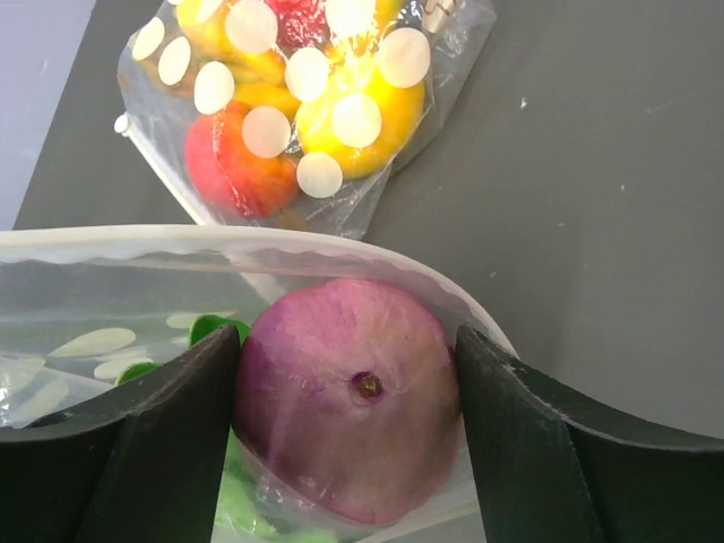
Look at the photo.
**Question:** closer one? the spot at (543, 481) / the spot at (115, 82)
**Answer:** the spot at (543, 481)

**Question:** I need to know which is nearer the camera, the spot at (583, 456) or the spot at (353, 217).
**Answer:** the spot at (583, 456)

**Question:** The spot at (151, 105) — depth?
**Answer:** around 31.0 centimeters

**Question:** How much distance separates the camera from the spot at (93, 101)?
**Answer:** around 52.4 centimeters

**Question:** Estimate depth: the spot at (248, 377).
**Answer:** around 12.9 centimeters

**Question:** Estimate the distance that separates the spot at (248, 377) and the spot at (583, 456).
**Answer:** around 9.1 centimeters

